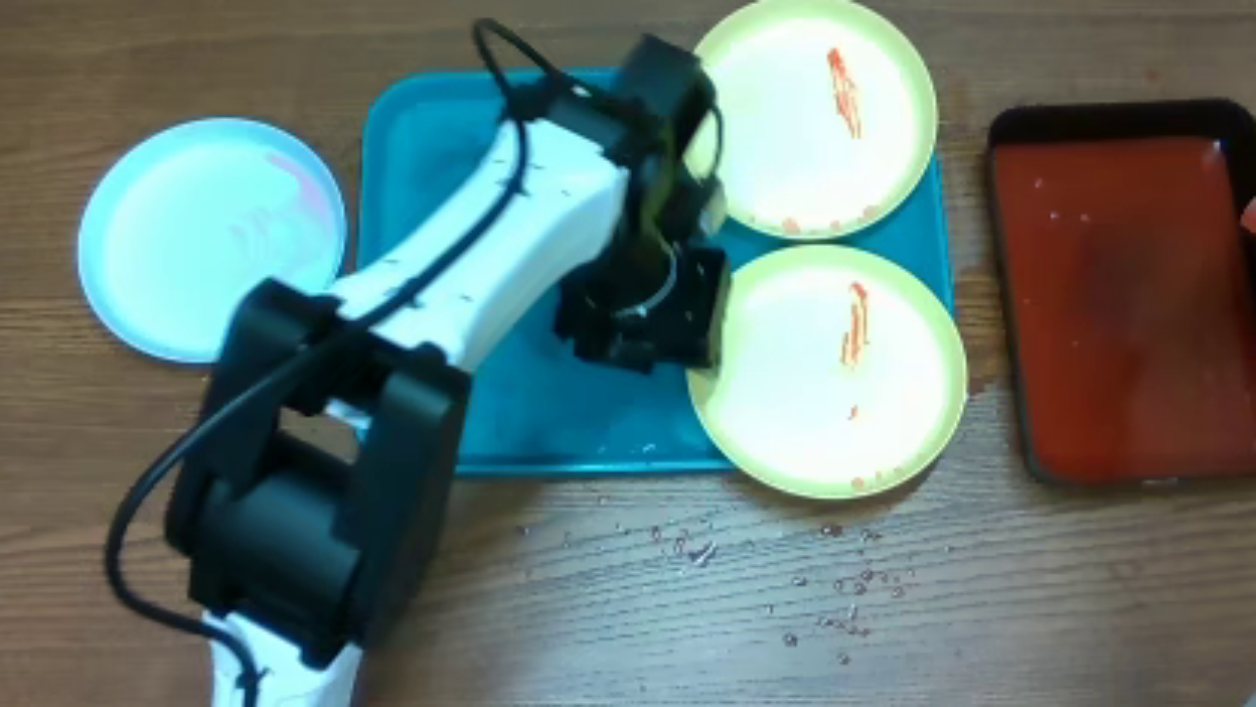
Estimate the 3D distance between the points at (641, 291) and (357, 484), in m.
0.310
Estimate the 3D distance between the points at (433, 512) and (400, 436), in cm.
4.9
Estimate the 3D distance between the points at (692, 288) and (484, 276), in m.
0.277
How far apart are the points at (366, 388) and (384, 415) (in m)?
0.041
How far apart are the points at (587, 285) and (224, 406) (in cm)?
30.0
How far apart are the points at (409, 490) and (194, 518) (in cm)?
9.3
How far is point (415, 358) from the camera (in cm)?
50.7
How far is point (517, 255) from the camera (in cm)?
57.6
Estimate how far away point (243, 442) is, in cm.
51.5
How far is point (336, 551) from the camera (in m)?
0.516
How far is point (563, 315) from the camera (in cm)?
83.5
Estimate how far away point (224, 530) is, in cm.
52.4
